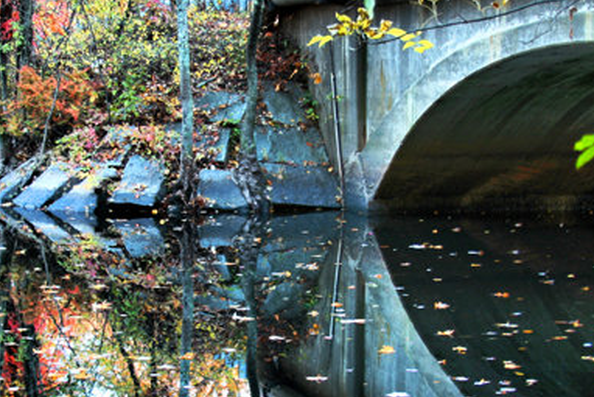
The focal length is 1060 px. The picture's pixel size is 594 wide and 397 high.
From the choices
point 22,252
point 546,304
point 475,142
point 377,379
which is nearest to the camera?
point 377,379

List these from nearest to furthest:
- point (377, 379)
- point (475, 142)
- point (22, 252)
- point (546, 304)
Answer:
point (377, 379)
point (546, 304)
point (22, 252)
point (475, 142)

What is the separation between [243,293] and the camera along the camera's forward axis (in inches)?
363

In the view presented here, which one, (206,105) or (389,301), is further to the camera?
(206,105)

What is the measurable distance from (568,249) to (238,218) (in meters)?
4.87

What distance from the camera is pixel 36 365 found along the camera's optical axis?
6.51 m

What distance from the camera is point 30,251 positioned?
11.6 meters

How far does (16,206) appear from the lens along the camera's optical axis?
16.8 metres

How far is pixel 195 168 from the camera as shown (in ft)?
51.7

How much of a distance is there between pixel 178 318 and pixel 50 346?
130 cm

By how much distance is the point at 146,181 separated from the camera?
1595cm

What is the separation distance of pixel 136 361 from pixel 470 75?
23.6ft

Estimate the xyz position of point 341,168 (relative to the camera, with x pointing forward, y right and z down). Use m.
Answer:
(15.76, 0.65, -0.43)

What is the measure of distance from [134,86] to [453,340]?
10.4 meters

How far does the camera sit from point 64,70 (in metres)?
17.8

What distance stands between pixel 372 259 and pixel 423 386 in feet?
16.3

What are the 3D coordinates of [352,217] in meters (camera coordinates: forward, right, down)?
(15.33, 0.79, 0.27)

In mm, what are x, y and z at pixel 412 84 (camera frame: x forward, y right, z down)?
(13914, 1501, -1466)

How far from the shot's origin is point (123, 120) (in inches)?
665

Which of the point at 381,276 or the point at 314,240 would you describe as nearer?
the point at 381,276

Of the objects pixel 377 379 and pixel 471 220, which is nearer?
pixel 377 379

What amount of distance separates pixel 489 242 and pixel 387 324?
522cm

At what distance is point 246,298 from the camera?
9.01 metres
